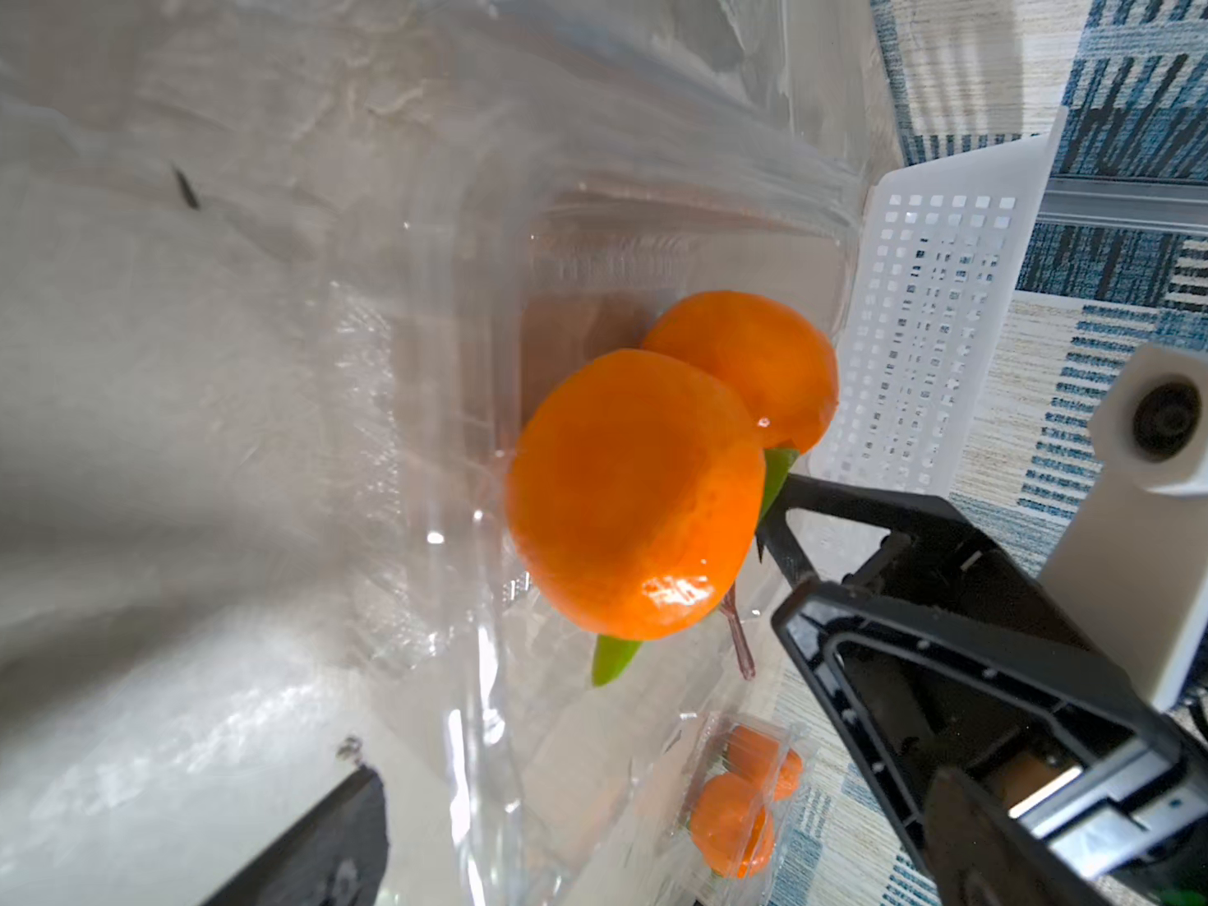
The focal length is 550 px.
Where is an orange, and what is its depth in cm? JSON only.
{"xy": [633, 484], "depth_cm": 11.2}
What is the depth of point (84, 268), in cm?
6.9
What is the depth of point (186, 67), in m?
0.07
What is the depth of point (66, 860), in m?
0.08
